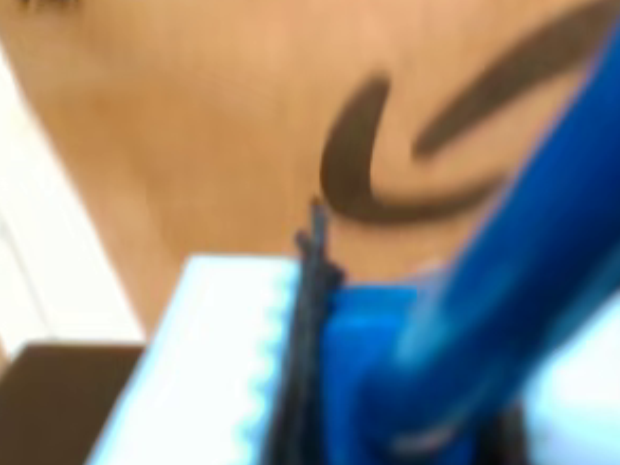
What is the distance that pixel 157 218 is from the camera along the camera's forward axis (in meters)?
0.41

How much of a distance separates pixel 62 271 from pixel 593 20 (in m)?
0.19

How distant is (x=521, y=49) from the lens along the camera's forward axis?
35.2 centimetres

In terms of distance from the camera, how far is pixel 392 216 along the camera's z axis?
1.283 feet

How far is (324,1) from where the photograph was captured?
354 millimetres

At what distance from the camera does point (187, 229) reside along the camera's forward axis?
408 mm

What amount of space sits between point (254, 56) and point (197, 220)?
0.206 ft

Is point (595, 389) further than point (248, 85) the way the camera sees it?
No

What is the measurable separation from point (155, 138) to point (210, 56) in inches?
1.37

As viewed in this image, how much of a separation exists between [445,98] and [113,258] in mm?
124

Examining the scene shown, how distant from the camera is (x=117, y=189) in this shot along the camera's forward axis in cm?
40.4

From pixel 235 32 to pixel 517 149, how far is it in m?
0.09

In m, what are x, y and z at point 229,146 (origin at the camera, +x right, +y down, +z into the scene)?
(-0.024, -0.025, 0.387)

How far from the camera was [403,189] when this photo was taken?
385mm

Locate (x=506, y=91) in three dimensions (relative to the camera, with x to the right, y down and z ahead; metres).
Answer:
(0.055, -0.040, 0.361)

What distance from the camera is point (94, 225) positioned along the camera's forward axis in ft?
1.36

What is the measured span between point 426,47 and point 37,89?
0.380 ft

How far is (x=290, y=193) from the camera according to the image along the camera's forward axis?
0.39 meters

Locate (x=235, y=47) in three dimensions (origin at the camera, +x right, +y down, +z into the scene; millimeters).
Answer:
(-20, -51, 367)
